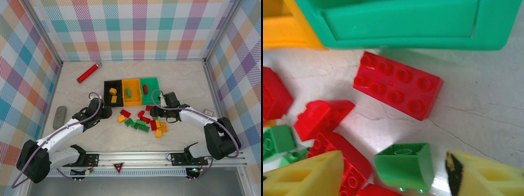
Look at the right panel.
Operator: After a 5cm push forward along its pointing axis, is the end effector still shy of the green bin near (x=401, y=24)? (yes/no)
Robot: no
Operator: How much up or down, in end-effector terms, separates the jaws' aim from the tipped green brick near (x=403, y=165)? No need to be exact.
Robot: Looks like 1cm down.
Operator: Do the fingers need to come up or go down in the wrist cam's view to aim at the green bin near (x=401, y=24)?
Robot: It's up.
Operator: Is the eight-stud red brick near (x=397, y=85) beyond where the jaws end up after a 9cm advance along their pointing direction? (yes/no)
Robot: no
